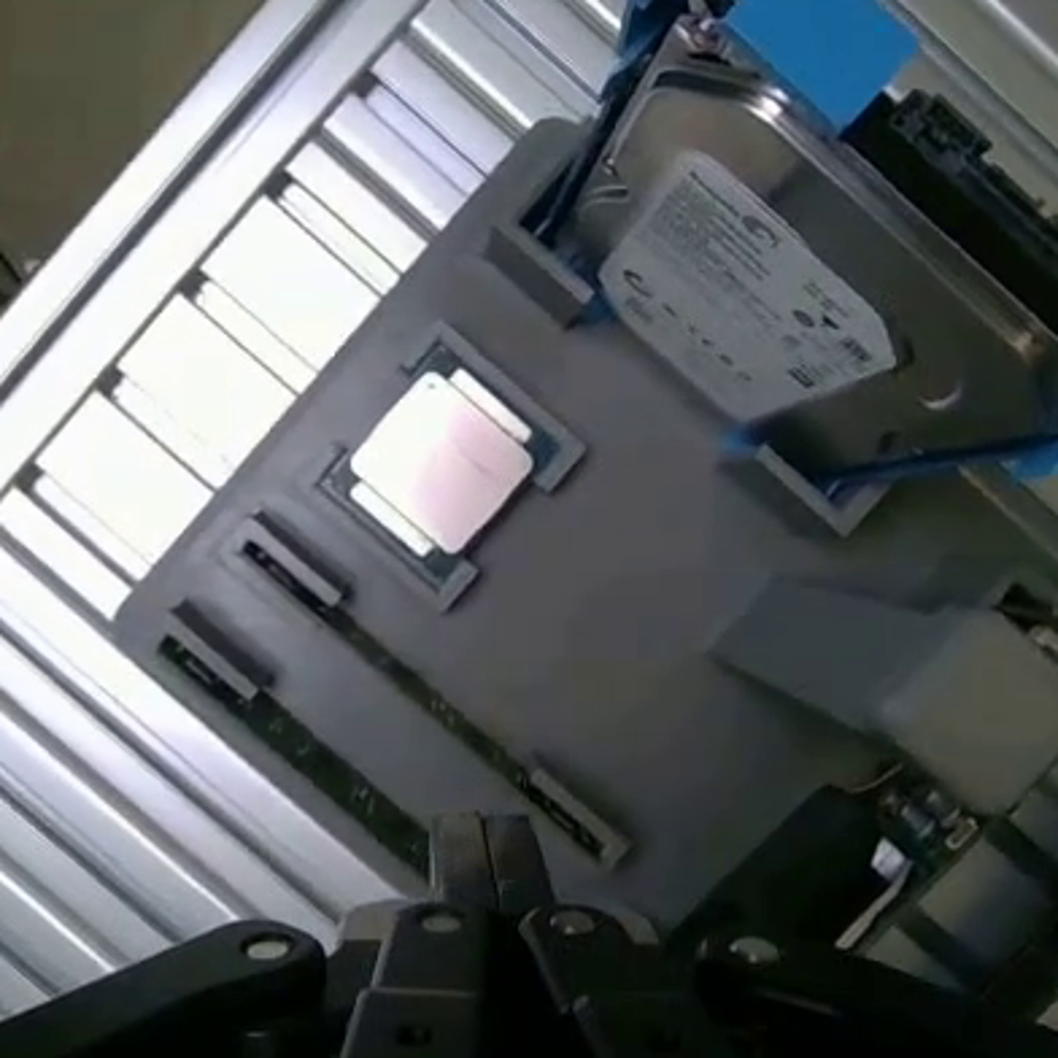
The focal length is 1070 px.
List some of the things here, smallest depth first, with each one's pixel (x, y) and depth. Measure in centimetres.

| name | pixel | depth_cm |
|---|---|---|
| green circuit board | [416, 689] | 32.2 |
| green circuit board | [395, 829] | 32.5 |

